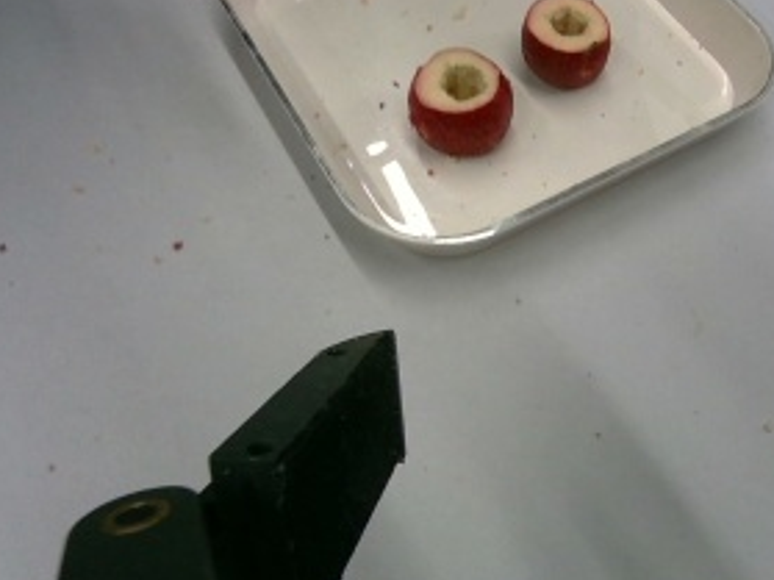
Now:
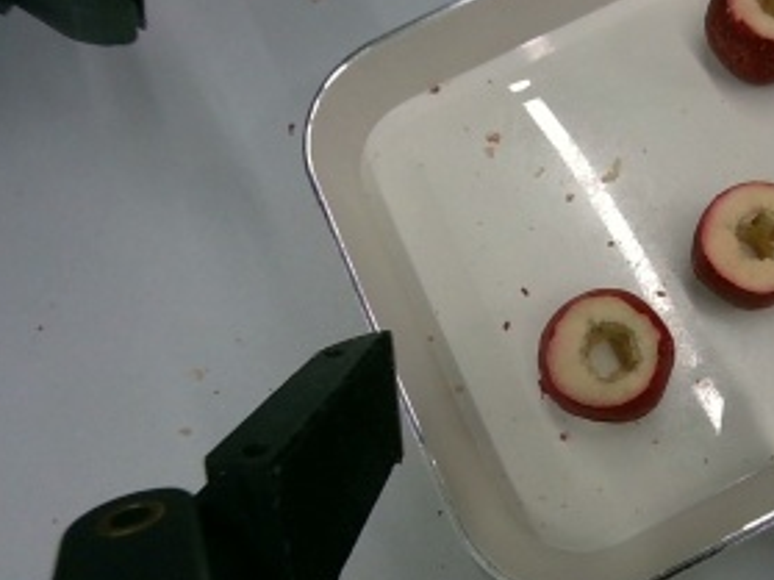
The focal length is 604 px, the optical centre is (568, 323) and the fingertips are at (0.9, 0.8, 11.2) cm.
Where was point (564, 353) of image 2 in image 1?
[429, 82]
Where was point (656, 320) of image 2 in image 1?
[495, 66]
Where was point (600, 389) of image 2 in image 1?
[457, 103]
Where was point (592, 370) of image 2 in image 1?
[450, 93]
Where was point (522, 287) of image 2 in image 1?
[394, 81]
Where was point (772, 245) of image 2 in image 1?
[576, 33]
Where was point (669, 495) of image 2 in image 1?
[518, 206]
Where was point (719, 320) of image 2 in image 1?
[546, 99]
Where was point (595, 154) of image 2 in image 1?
[447, 3]
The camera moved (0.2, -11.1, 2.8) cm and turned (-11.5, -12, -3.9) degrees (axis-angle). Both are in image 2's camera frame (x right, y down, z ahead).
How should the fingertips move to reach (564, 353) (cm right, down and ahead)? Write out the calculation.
Same point in image 1: (429, 82)
Lens distortion: small
With the camera's turn undone = (429, 82) rotated by (11.5, 12, 3.9) degrees = (573, -71)
Shift in y = -71 - 353 = -424 px
Pixels from centre = -71 - 323 = -394 px
Depth = (focal length · move down - pixels from centre · move ahead) / shift = (604 · (-11.1) - (-394) · 2.8) / (-424) = (-6704.4 - (-1103.2)) / (-424) = -5601.2 / (-424) = 13.2 cm
Right of the camera = (x - centre x) · depth / focal length = (564 - 568) · 13.2 / 604 = -0.1 cm
Down from the camera = (y - centre y) · depth / focal length = (353 - 323) · 13.2 / 604 = 0.7 cm
Offset = (right, down, depth) - fingertips = (-0.1, 0.7, 13.2) - (0.9, 0.8, 11.2) = (-1.0, -0.1, 2.0) cm
Between the fingers? no
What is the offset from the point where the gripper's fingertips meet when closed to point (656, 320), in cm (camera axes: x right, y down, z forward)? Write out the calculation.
Same point in image 1: (495, 66)
Lens distortion: small
With the camera's turn undone = (495, 66) rotated by (11.5, 12, 3.9) degrees = (645, -94)
Shift in y = -94 - 320 = -414 px
Pixels from centre = -94 - 323 = -417 px
Depth = (focal length · move down - pixels from centre · move ahead) / shift = (604 · (-11.1) - (-417) · 2.8) / (-414) = (-6704.4 - (-1167.6)) / (-414) = -5536.8 / (-414) = 13.4 cm
Right of the camera = (x - centre x) · depth / focal length = (656 - 568) · 13.4 / 604 = 2.0 cm
Down from the camera = (y - centre y) · depth / focal length = (320 - 323) · 13.4 / 604 = -0.1 cm
Offset = (right, down, depth) - fingertips = (2.0, -0.1, 13.4) - (0.9, 0.8, 11.2) = (1.1, -0.9, 2.2) cm
Between the fingers? no
